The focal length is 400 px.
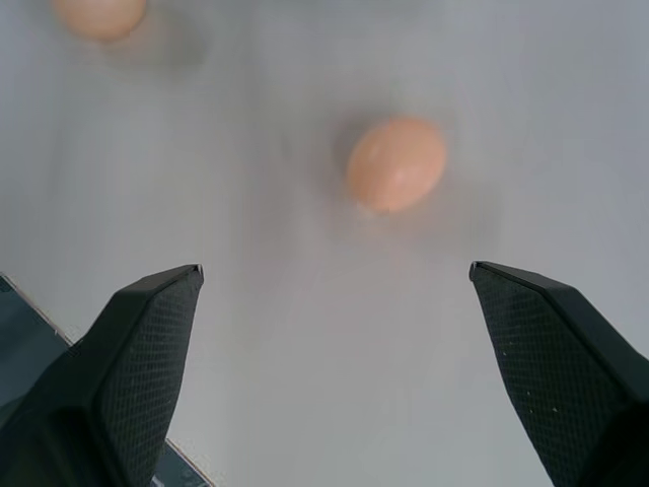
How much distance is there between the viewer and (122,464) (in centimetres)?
6.1

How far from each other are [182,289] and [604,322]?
0.083 meters

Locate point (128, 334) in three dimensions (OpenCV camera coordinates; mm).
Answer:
(-31, 15, 64)

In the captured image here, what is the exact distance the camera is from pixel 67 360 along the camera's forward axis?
60 mm

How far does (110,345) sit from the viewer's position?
6.2cm

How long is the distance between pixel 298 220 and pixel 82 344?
13.2cm

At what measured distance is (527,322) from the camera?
7.8 cm

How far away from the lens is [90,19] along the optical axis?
0.609 ft

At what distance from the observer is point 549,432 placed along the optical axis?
71 mm

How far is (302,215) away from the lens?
190mm

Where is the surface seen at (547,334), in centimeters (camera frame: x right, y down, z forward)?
(4.1, 1.6, 7.1)

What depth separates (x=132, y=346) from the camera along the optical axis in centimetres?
6.4

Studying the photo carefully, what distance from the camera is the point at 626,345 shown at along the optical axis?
0.207 feet

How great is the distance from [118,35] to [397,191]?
15.7 centimetres

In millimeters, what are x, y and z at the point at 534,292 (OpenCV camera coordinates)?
(41, 9, 76)

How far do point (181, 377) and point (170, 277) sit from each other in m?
0.022

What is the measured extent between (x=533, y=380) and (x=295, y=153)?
0.493ft
